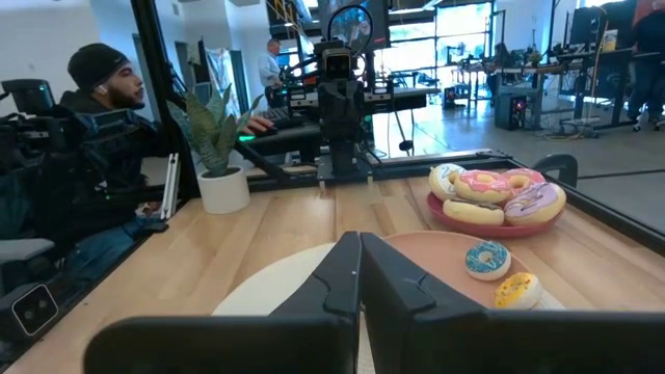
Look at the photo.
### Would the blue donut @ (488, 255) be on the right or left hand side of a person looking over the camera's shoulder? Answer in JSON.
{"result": "right"}

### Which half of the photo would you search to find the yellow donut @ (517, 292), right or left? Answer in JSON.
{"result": "right"}

